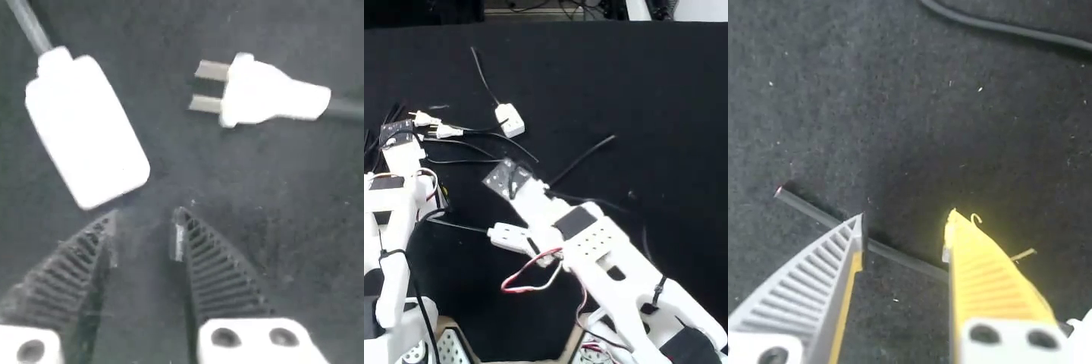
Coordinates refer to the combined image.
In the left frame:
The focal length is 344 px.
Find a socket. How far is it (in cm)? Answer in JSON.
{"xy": [86, 128], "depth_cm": 12.8}
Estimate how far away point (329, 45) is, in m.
0.139
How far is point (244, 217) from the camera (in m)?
0.153
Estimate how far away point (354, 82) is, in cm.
14.3
